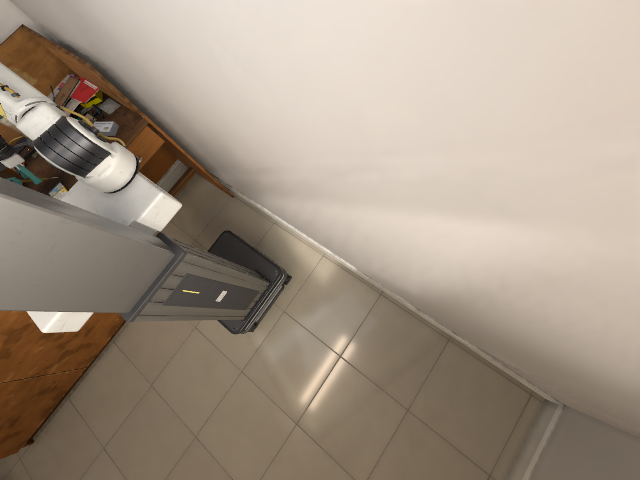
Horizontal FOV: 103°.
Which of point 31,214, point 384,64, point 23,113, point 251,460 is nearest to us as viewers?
point 384,64

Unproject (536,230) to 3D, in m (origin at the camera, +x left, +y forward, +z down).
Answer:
(-0.242, 0.282, -0.011)

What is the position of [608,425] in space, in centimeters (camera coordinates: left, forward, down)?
(-100.5, 88.1, 64.6)

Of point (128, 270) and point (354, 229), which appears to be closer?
point (128, 270)

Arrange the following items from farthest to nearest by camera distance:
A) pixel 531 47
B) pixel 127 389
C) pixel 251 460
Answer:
pixel 127 389 > pixel 251 460 > pixel 531 47

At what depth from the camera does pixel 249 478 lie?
1275 millimetres

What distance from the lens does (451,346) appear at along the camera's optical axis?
1291 millimetres

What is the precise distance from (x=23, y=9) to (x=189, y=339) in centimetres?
160.3

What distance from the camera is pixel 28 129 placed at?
53.0 cm

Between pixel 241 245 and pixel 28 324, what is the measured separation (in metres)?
0.967

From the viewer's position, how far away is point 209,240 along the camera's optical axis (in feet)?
5.614

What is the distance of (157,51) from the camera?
0.504 meters

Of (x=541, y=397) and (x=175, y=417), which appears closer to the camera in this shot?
(x=541, y=397)

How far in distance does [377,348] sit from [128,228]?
4.023ft

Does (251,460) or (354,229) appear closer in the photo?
(354,229)

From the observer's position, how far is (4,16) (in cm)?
95.3

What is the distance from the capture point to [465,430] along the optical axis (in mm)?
1183

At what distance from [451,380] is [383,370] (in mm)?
327

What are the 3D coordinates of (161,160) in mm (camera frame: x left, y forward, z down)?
(1076, 1717, -540)

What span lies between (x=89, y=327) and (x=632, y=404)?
2.132m

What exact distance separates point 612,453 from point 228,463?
157.6 cm

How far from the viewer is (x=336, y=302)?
145.1 centimetres

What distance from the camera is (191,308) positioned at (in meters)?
0.838
